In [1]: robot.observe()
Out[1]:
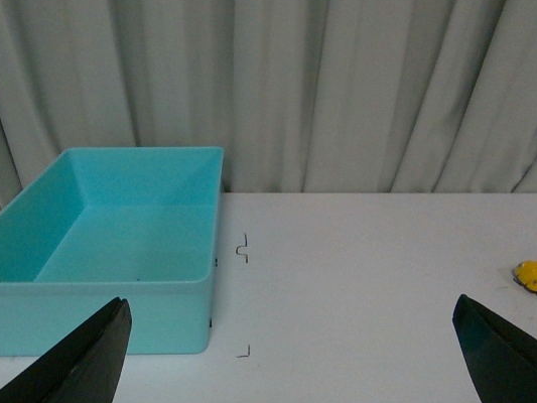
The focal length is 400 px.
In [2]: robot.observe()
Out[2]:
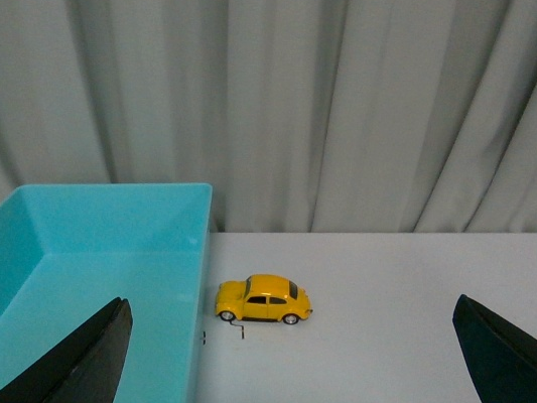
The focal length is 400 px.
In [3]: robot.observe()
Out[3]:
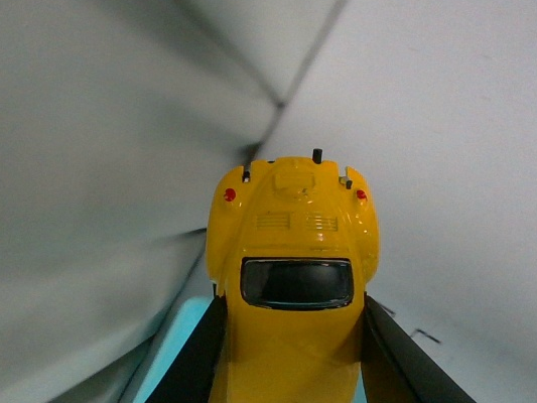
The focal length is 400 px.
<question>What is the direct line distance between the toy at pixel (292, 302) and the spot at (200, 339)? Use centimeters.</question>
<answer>2.3</answer>
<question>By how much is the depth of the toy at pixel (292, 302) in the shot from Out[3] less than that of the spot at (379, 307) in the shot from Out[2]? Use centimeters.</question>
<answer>38.8</answer>
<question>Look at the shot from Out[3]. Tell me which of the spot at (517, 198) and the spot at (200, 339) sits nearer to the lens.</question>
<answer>spot at (200, 339)</answer>
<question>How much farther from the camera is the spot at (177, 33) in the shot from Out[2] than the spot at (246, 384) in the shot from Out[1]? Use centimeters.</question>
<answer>6.8</answer>
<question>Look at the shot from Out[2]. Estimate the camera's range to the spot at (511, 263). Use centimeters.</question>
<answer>56.6</answer>
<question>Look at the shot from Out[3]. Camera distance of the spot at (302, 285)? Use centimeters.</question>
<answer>9.0</answer>
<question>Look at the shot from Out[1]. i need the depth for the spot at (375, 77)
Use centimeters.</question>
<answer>56.6</answer>
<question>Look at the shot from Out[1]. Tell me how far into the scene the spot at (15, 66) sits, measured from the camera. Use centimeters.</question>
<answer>50.9</answer>
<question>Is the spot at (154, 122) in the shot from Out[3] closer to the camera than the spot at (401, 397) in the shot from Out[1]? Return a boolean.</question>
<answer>True</answer>
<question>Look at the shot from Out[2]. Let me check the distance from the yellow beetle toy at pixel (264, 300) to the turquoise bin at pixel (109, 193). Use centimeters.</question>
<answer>23.7</answer>
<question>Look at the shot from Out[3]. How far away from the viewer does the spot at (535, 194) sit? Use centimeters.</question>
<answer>29.8</answer>
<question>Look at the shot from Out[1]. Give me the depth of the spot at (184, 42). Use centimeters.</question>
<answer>52.4</answer>
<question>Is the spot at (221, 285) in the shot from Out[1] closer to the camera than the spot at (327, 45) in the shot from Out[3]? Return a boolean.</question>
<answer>False</answer>
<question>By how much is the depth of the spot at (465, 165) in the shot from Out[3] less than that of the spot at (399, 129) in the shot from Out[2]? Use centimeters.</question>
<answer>19.3</answer>
